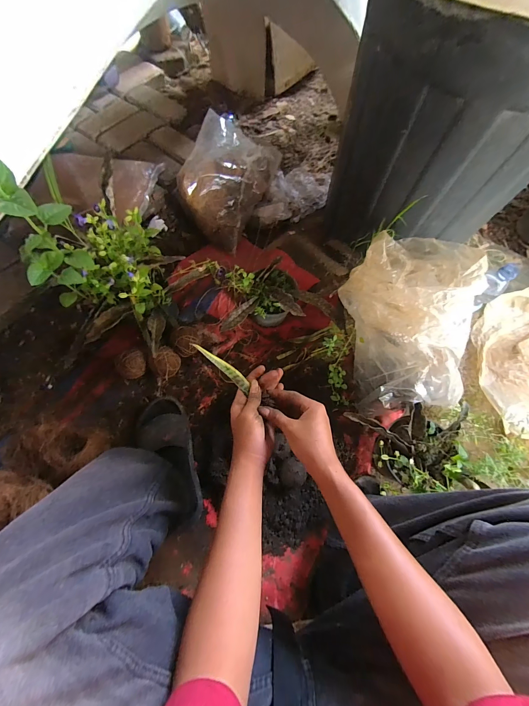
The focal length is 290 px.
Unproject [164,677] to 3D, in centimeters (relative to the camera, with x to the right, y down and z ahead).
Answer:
(-9.5, 30.7, 26.7)

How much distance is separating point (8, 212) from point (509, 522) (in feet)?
2.378

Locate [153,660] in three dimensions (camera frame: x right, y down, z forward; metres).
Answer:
(-0.103, 0.285, 0.261)

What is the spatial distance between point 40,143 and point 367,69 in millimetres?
555

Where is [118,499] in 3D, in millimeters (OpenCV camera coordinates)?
(-194, 194, 376)

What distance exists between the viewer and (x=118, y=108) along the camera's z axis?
976mm

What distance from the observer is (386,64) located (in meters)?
0.475

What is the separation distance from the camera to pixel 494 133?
450mm

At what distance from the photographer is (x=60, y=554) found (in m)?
0.255

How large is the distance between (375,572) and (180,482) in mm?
348

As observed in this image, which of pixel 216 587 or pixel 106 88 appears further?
pixel 106 88

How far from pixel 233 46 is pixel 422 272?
3.829ft

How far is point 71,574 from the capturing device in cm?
24.8

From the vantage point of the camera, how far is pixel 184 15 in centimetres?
117.9

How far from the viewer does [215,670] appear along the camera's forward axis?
0.262 metres

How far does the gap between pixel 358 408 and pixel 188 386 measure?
0.405 meters

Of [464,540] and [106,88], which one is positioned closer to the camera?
[464,540]

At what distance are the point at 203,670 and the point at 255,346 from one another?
0.582 m

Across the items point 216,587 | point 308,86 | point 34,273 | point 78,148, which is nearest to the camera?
point 216,587

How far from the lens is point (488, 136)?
0.455 meters

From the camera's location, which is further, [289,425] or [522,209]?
[522,209]

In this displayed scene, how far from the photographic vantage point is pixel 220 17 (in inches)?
39.66

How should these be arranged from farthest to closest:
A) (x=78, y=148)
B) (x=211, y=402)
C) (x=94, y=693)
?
(x=78, y=148)
(x=211, y=402)
(x=94, y=693)
